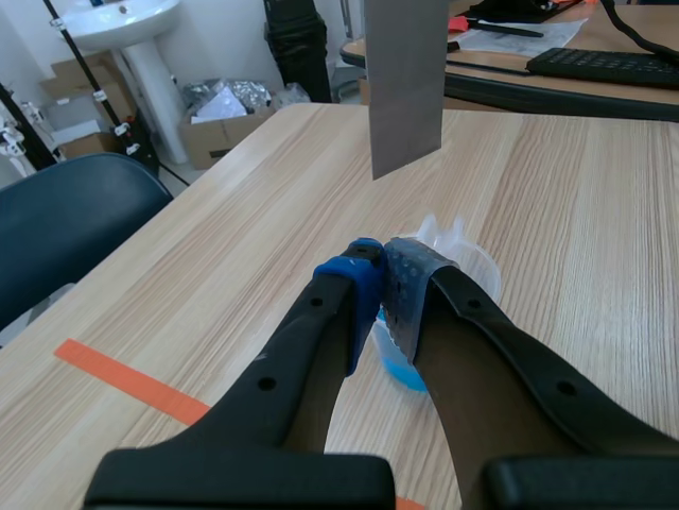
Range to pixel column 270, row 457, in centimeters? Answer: Depth: 4.8 cm.
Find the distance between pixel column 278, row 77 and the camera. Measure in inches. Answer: About 92.1 in.
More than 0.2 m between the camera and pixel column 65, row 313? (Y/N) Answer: Y
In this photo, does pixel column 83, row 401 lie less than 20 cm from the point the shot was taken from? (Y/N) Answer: N
